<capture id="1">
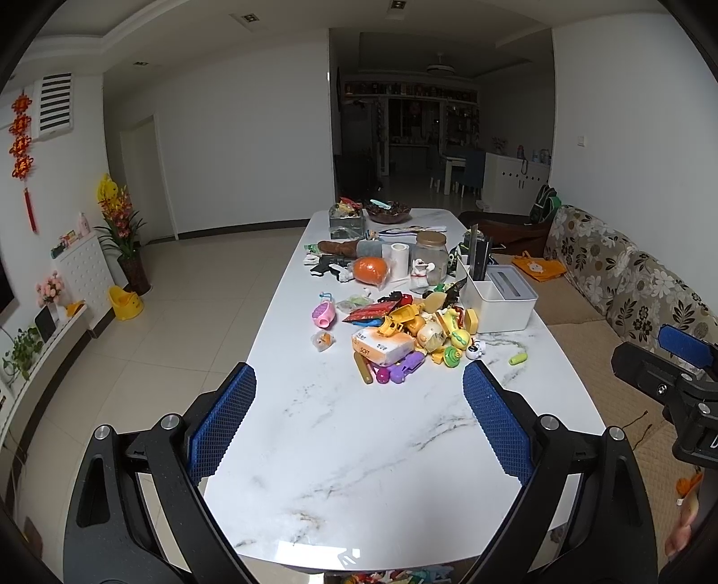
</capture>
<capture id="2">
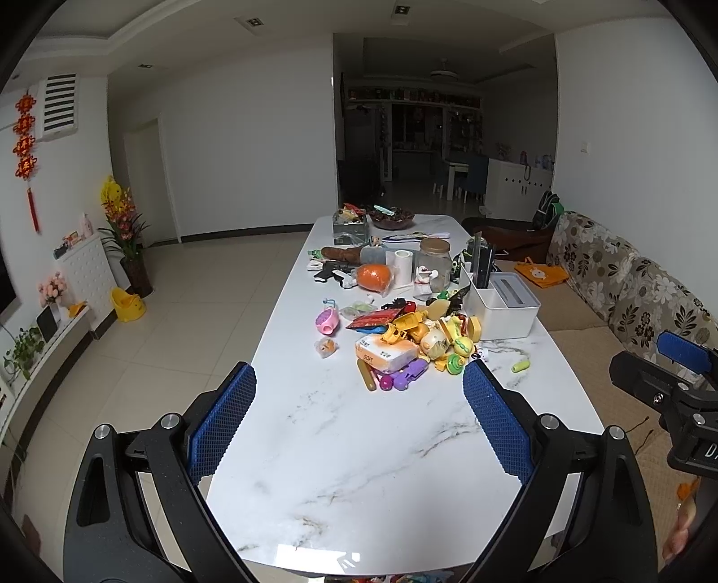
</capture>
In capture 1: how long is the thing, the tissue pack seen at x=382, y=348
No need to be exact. The estimated length of the tissue pack seen at x=382, y=348 is 13 centimetres.
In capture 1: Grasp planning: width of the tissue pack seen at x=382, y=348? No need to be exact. Edge to edge, the tissue pack seen at x=382, y=348 spans 6 centimetres.
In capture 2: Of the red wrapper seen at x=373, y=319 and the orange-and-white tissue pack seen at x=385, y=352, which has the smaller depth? Between the red wrapper seen at x=373, y=319 and the orange-and-white tissue pack seen at x=385, y=352, the one more in the foreground is the orange-and-white tissue pack.
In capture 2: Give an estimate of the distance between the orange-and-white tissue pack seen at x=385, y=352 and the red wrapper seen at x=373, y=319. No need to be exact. The distance separating the orange-and-white tissue pack seen at x=385, y=352 and the red wrapper seen at x=373, y=319 is roughly 12 centimetres.
